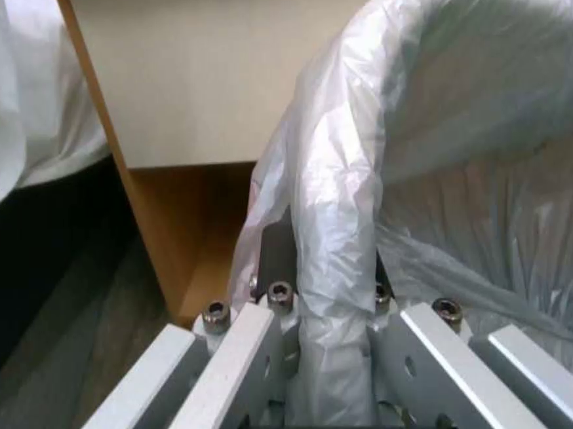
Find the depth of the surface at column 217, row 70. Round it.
31 cm
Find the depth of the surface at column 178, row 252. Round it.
50 cm
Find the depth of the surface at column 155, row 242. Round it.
44 cm
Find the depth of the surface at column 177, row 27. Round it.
29 cm
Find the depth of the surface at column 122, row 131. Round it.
35 cm
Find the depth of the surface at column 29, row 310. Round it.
38 cm
